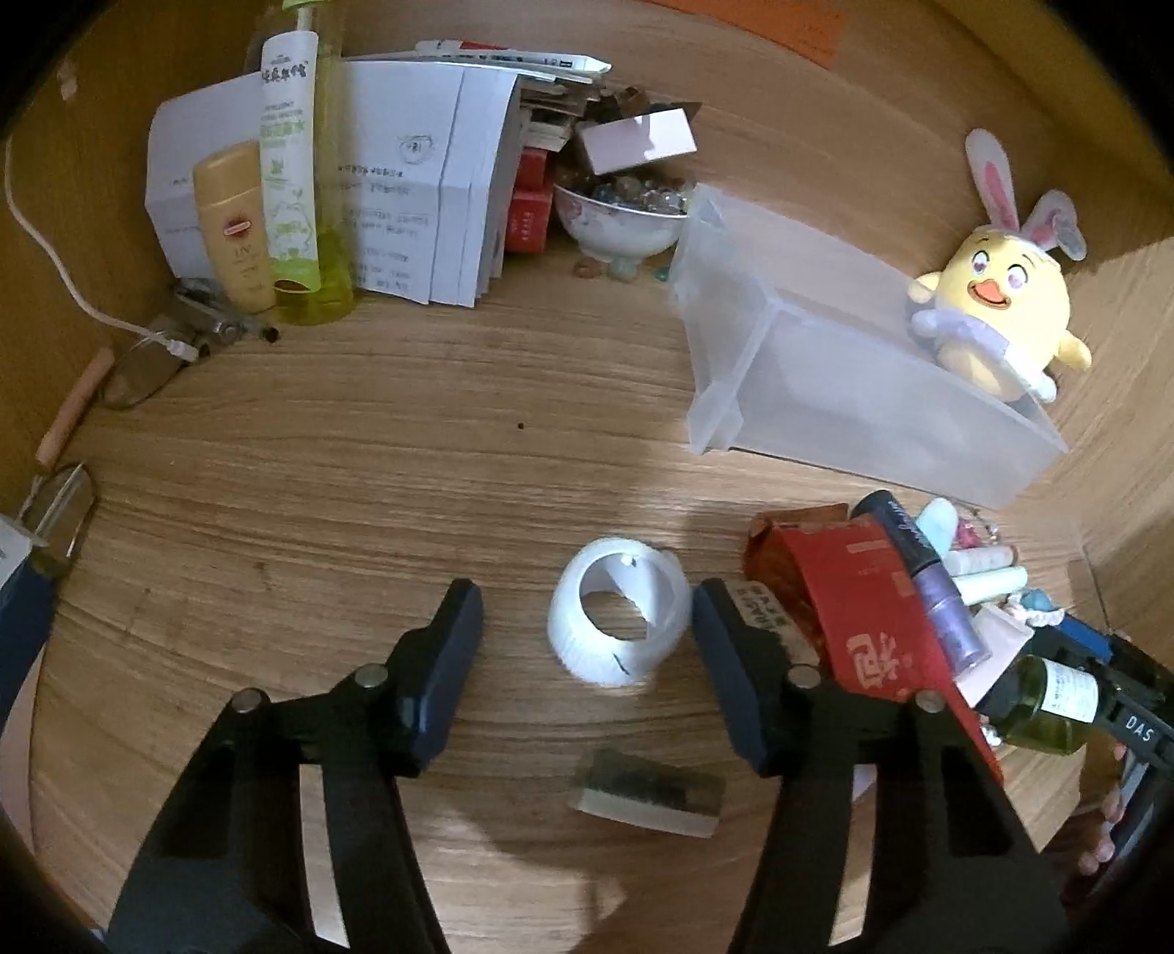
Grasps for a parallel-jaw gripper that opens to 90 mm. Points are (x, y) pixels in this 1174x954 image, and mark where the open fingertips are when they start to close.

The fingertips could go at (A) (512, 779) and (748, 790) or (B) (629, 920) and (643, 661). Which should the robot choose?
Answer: A

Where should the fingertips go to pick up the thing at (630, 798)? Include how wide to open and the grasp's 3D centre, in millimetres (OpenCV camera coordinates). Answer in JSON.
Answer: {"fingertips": [[616, 861], [655, 728]], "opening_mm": 41, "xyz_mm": [14, 85, 96]}

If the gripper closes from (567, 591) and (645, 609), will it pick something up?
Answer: No

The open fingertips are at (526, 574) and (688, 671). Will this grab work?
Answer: Yes

